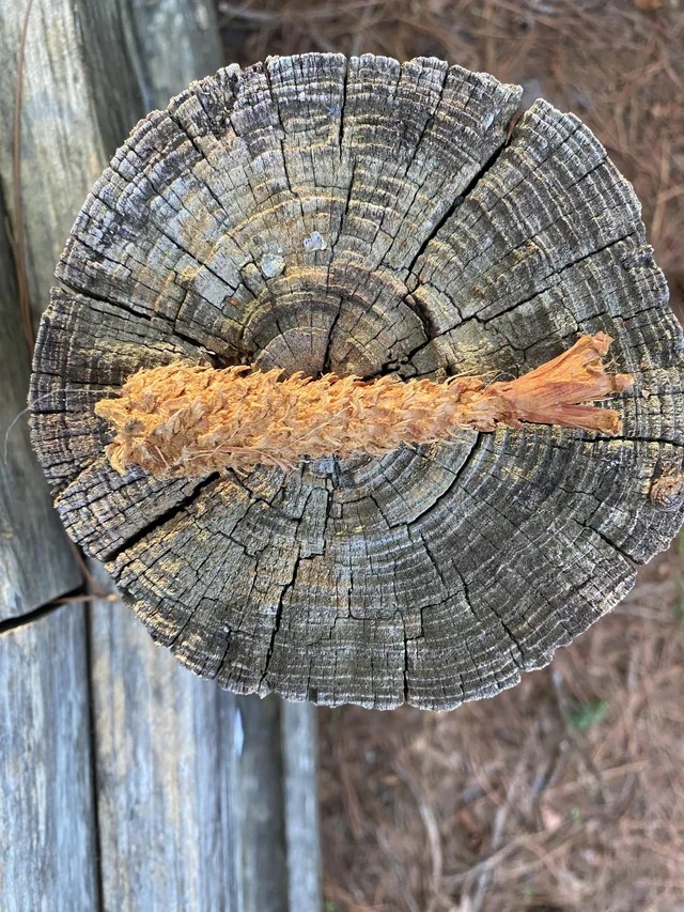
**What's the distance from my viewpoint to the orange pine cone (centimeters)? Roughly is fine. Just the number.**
20

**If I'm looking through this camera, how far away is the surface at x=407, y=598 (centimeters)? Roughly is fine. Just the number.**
23

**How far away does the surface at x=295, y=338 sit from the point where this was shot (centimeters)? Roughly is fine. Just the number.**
22

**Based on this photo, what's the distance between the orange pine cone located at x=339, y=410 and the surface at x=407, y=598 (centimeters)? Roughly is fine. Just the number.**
5

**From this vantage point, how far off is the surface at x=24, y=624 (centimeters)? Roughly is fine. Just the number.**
26

